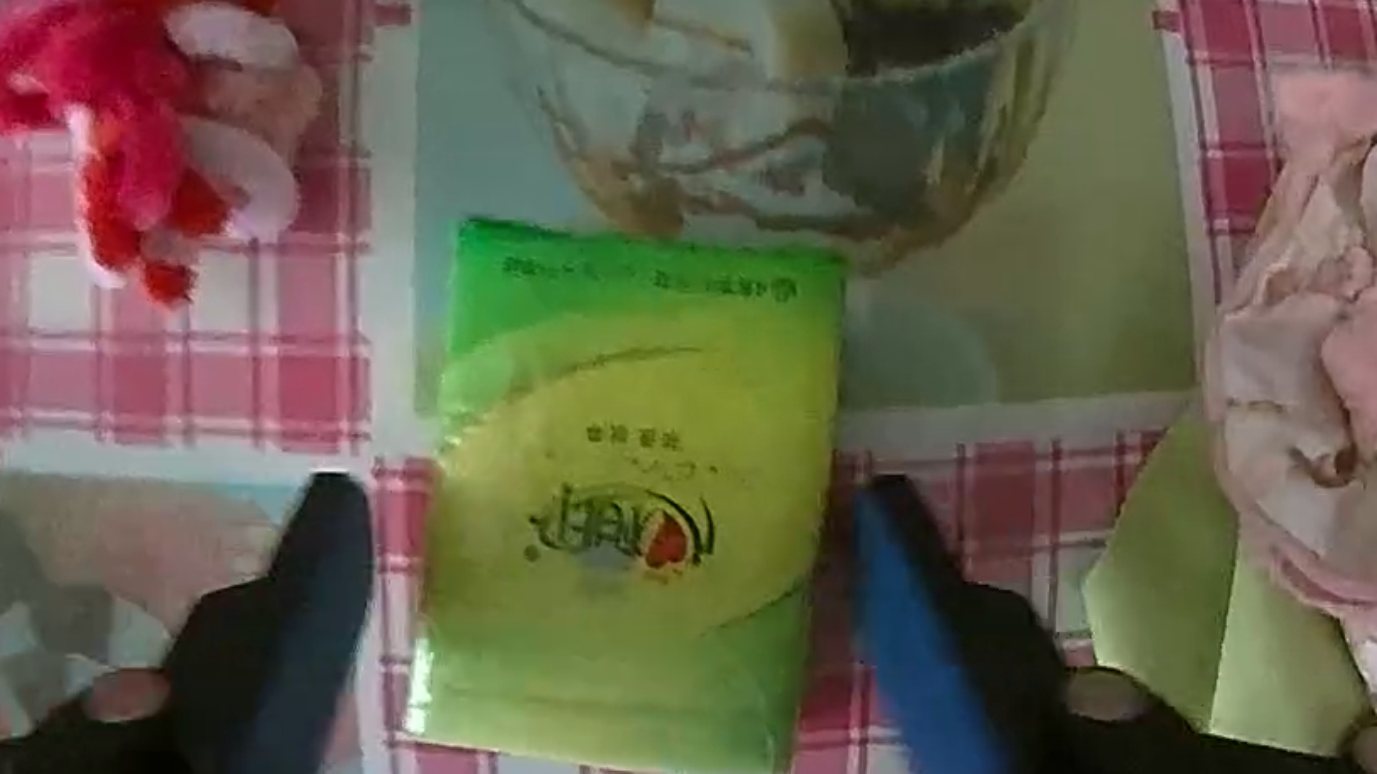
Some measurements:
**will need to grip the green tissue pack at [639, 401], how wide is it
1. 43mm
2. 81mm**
1

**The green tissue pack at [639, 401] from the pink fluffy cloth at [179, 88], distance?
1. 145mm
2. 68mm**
2

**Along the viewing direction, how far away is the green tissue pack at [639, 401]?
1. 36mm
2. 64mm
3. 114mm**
3

